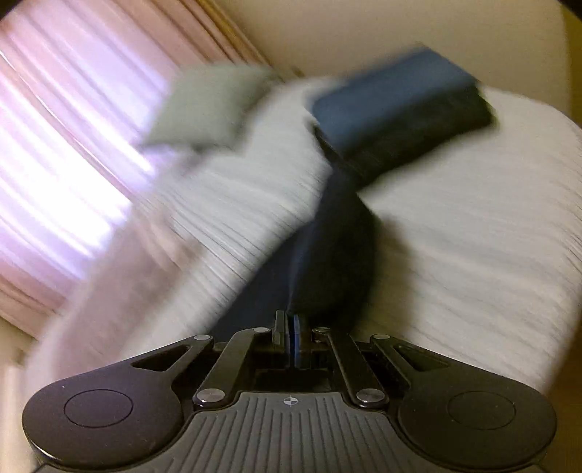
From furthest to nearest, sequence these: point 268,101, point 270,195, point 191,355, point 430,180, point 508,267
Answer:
point 268,101 > point 270,195 > point 430,180 > point 508,267 > point 191,355

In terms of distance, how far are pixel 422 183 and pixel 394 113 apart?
12.3 cm

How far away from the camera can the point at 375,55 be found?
117.7 centimetres

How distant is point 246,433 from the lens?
1.80 inches

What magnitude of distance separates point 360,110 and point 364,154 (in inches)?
3.08

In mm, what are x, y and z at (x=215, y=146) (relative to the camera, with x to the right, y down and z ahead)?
(-208, -320, 733)

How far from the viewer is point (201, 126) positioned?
0.708 meters

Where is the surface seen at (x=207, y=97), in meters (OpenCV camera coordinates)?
(-0.242, -0.484, 0.705)

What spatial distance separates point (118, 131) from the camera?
3.989ft

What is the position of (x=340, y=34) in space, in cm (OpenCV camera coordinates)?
(31.1, -127.6, 115.4)

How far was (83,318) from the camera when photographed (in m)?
0.599

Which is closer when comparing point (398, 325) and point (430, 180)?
point (398, 325)

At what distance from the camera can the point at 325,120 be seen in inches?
17.13

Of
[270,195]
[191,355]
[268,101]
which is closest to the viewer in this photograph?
[191,355]

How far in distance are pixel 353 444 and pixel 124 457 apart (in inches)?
1.73

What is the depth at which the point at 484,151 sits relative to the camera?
319 millimetres

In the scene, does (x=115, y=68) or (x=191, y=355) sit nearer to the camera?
(x=191, y=355)

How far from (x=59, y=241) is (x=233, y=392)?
1.686 metres

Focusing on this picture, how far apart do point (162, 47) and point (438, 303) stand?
174.4cm

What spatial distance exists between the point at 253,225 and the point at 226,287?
0.131 metres

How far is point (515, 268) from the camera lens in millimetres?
223

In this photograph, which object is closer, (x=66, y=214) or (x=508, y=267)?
(x=508, y=267)

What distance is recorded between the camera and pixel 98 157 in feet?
3.992
